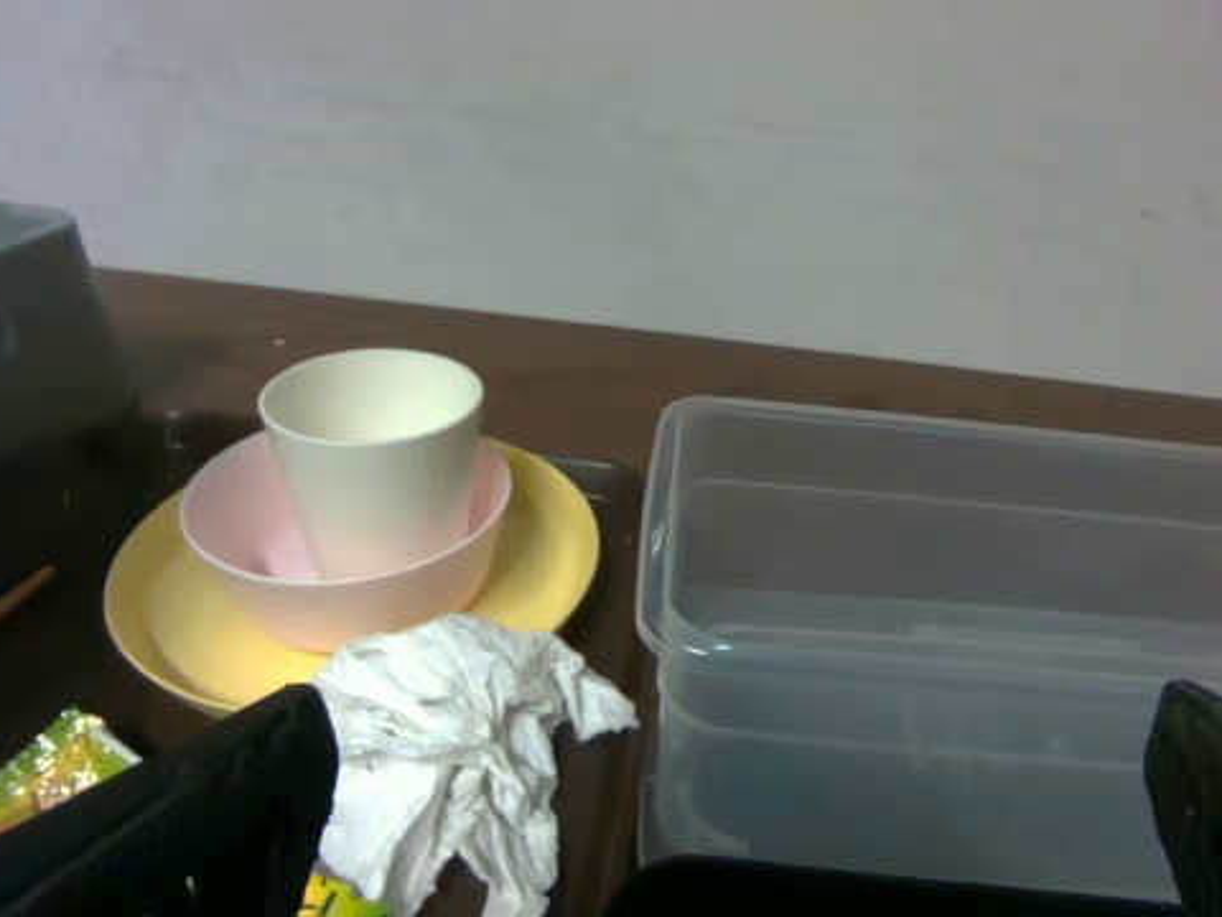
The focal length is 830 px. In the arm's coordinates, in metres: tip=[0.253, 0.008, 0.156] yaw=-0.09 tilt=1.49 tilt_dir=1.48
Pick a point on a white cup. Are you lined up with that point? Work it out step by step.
White cup: pixel (367, 411)
Where the gripper would land if lowered straight down: below the picture
Gap right in the picture ≈ -0.137 m
Gap up in the picture ≈ 0.223 m
Picture right, in the arm's axes = (cos(yaw), sin(yaw)) = (cos(-0.09), sin(-0.09)) = (0.996, -0.090)
Picture up, in the arm's axes = (-sin(yaw), cos(yaw)) = (0.090, 0.996)
Move = gap right * picture right + gap up * picture up = -0.137 * (0.996, -0.090) + 0.223 * (0.090, 0.996) = (-0.116, 0.234) m
Target = tip + move = (0.253, 0.008) + (-0.116, 0.234) = (0.137, 0.242) m
Distance to move = sqrt((-0.116)^2 + 0.234^2) = 0.261 m
Lined up (within 0.02 m)? 0.261 >= 0.02, so no
